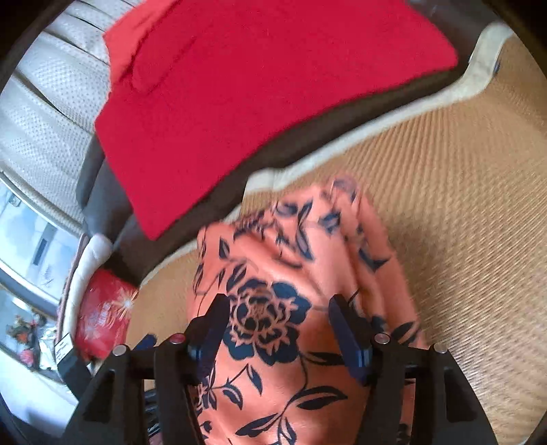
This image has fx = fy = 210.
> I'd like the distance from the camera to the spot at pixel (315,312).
Roughly 14.6 cm from the viewpoint.
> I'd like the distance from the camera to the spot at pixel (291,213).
Roughly 20.2 cm from the viewpoint.
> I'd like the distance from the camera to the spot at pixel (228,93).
Roughly 34.8 cm from the viewpoint.
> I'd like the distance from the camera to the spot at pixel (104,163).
Roughly 53.2 cm from the viewpoint.
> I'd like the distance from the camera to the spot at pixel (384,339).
Roughly 7.3 cm from the viewpoint.
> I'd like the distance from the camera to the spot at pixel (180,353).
Roughly 6.8 cm from the viewpoint.
